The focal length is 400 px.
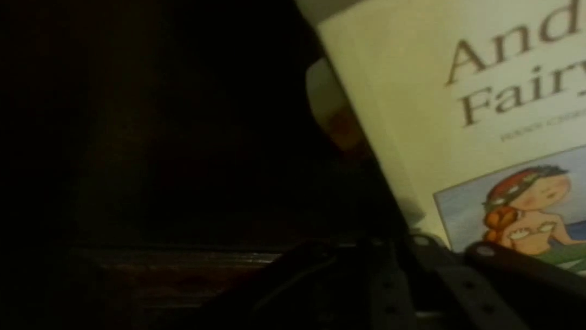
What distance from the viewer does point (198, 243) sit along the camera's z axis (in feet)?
0.641

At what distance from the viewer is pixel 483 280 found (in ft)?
0.318

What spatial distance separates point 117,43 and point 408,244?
109 millimetres

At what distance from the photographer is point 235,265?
207mm

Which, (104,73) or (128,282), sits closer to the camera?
(104,73)

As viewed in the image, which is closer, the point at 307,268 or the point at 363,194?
the point at 307,268

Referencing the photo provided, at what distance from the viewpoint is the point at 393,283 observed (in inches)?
3.77

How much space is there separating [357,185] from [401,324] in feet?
0.371

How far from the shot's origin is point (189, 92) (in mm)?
138

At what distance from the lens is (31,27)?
0.378 ft

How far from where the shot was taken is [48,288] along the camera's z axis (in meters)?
0.155

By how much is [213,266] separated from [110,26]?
0.126 m

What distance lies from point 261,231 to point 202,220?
31 millimetres

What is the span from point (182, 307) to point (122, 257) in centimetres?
5.1

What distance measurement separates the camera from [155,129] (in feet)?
0.480

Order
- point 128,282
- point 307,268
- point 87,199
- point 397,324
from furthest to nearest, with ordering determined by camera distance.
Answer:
point 128,282, point 87,199, point 307,268, point 397,324

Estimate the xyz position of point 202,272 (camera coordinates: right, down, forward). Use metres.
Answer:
(-0.046, 0.055, 0.204)

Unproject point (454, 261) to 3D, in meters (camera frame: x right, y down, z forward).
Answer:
(0.046, 0.028, 0.111)

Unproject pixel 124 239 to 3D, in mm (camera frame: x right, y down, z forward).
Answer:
(-76, 34, 182)

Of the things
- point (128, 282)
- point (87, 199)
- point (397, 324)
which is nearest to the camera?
point (397, 324)

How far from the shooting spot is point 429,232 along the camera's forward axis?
0.139 m

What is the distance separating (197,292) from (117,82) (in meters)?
0.127
